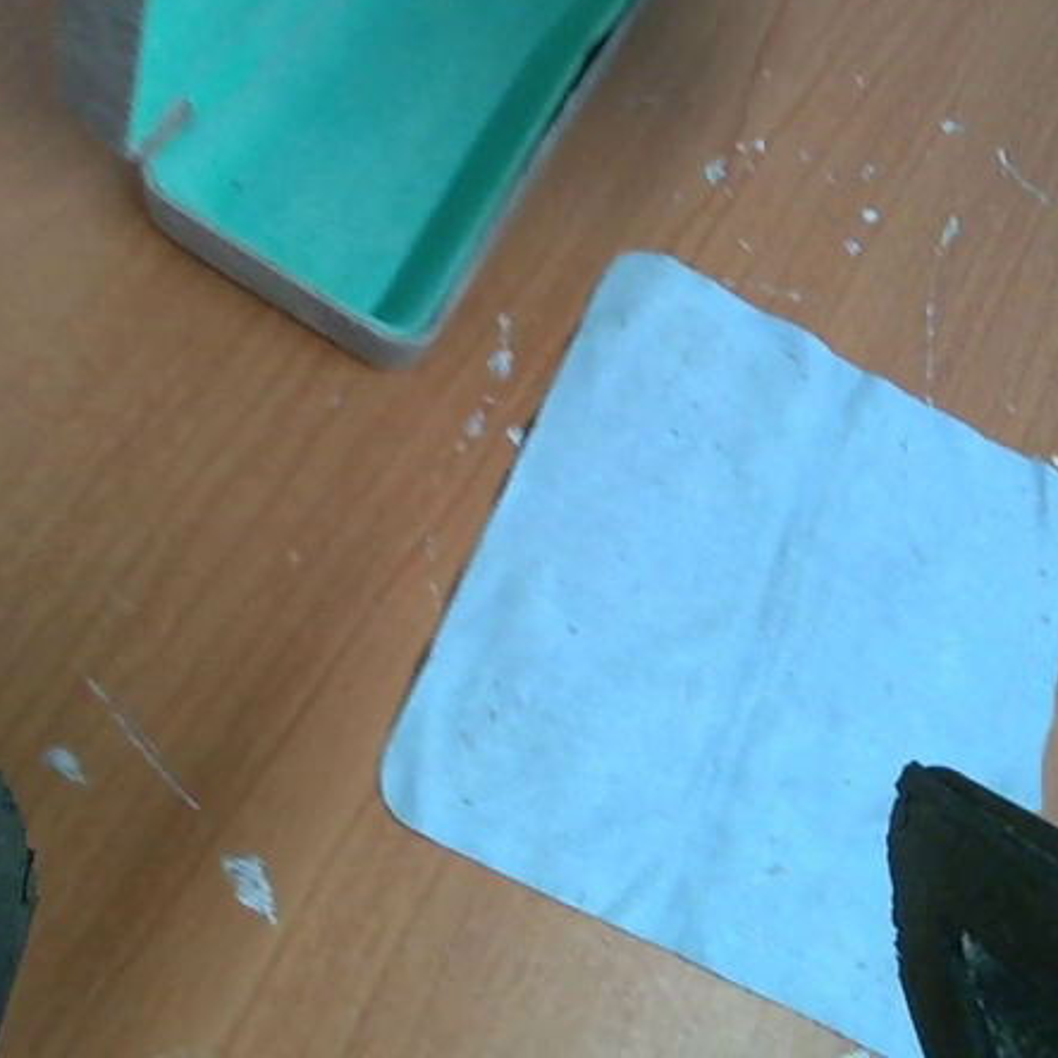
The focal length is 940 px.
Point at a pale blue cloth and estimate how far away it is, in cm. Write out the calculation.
Pixel: (760, 586)
Edge pixels: (492, 522), (1040, 781)
Size in the image = √((1040 - 492)² + (781 - 522)²) = 606 px
True size ≈ 13.5 cm
Depth = focal length × true size / size in the image = 940 × 13.5 / 606 = 20.9 cm
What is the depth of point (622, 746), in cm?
18.4
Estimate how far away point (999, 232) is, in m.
0.250
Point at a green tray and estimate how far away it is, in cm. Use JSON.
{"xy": [335, 89], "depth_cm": 21.2}
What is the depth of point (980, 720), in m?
0.205
